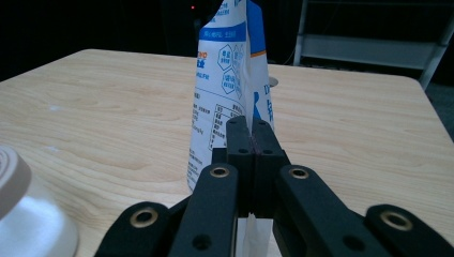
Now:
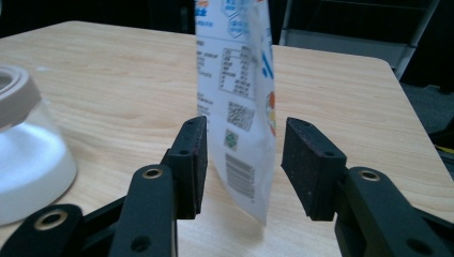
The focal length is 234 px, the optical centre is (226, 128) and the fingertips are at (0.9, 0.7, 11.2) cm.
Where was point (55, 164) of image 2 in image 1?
[51, 246]
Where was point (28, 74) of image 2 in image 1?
[16, 157]
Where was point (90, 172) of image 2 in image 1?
[91, 244]
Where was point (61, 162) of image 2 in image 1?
[58, 242]
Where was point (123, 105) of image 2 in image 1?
[130, 152]
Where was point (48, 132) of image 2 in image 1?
[47, 203]
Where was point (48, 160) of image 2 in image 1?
[45, 243]
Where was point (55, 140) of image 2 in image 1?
[53, 214]
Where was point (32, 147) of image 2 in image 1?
[29, 228]
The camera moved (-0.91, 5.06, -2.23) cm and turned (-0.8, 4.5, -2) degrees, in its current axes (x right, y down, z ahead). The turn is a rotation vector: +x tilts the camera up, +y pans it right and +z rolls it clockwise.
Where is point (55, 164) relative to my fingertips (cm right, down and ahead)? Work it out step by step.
Same point in image 1: (51, 246)
Lens distortion: small
Corrected for the turn = (51, 246) rotated by (0.8, -4.5, 2) degrees = (18, 243)
Shift in y = 243 − 164 = 79 px
Pixels from centre = 243 − 128 = 115 px
Depth = (focal length × move down − pixels from centre × move ahead) ÷ shift = (234 × 5.06 − 115 × (-2.23)) ÷ 79 = (1184.04 − (-256.45)) ÷ 79 = 1440.49 ÷ 79 = 18.2 cm
Right of the camera ≈ -13.5 cm
Down from the camera ≈ 2.8 cm
From the fingertips = (right, down, depth) − fingertips = (-13.5, 2.8, 18.2) − (0.9, 0.7, 11.2) = (-14.4, 2.1, 7.0) cm
If I closed now, would that point be between the fingertips? no
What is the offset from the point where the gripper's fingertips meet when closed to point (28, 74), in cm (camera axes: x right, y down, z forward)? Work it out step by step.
Same point in image 1: (16, 157)
Lens distortion: small
Corrected for the turn = (16, 157) rotated by (0.8, -4.5, 2) degrees = (-20, 148)
Shift in y = 148 − 74 = 74 px
Pixels from centre = 148 − 128 = 20 px
Depth = (focal length × move down − pixels from centre × move ahead) ÷ shift = (234 × 5.06 − 20 × (-2.23)) ÷ 74 = (1184.04 − (-44.6)) ÷ 74 = 1228.64 ÷ 74 = 16.6 cm
Right of the camera ≈ -14.3 cm
Down from the camera ≈ -3.9 cm
From the fingertips = (right, down, depth) − fingertips = (-14.3, -3.9, 16.6) − (0.9, 0.7, 11.2) = (-15.2, -4.6, 5.4) cm
If I closed now, would that point be between the fingertips? no
